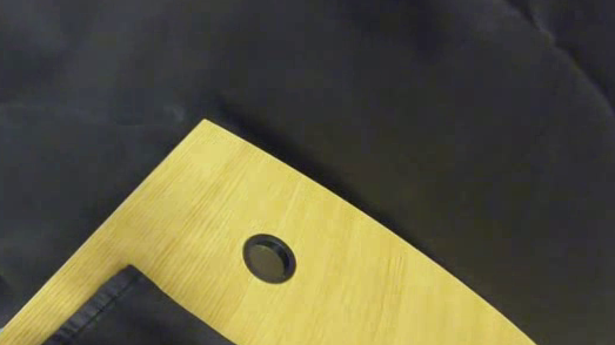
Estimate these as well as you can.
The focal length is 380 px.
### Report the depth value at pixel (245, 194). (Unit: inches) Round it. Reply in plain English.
From where the picture was taken, pixel (245, 194) is about 15 inches away.

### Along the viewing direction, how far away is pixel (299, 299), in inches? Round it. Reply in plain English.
The range from the camera to pixel (299, 299) is 13 inches.

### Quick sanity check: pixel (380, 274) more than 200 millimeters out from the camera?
yes

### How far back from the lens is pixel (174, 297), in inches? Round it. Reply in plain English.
The distance from the camera to pixel (174, 297) is 10 inches.

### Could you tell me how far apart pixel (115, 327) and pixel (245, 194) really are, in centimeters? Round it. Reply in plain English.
Measured point to point, pixel (115, 327) and pixel (245, 194) are 21 centimeters apart.

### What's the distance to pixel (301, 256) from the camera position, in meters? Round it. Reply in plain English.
Seen from the camera, pixel (301, 256) lies at a depth of 0.37 meters.

